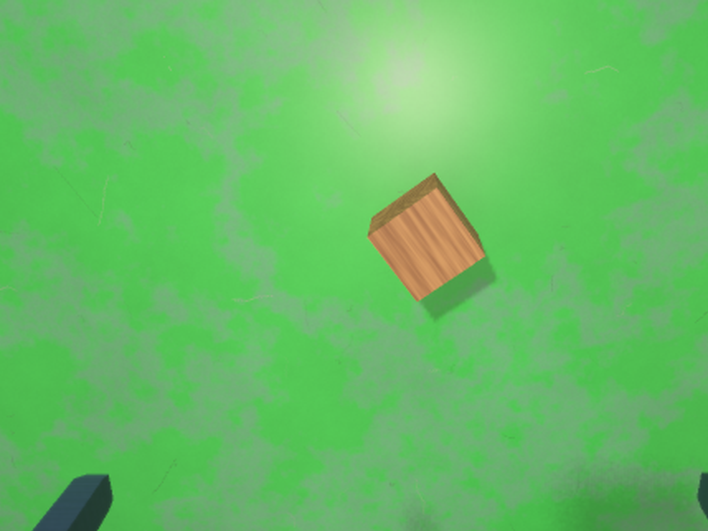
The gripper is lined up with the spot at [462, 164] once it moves 2.1 centimetres right and 0.8 centimetres up.
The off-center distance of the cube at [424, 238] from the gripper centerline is 0.7 centimetres right.
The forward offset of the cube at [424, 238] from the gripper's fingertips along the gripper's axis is 14.5 centimetres.
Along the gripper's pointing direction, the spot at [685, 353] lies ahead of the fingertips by 17.1 centimetres.
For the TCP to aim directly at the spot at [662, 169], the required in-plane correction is 9.3 centimetres right and 0.6 centimetres up.
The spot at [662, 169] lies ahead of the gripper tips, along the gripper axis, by 17.3 centimetres.
